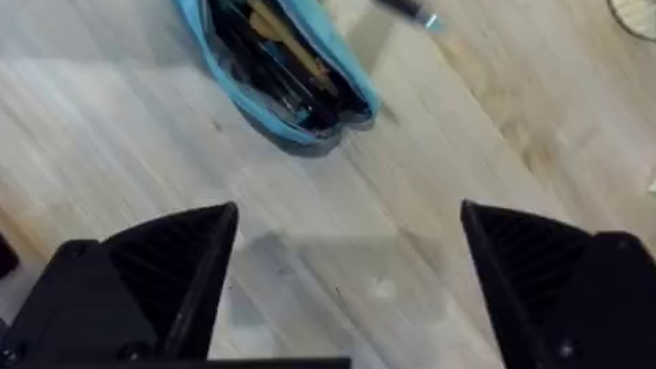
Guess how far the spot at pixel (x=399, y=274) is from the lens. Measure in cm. 46.3 cm.
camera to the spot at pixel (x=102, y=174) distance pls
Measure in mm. 439 mm.
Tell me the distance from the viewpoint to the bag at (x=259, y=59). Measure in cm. 41.6 cm.
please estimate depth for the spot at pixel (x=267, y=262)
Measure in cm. 45.1 cm.
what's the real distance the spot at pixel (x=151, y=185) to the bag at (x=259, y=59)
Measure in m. 0.146 m.
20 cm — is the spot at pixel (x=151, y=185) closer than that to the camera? No.
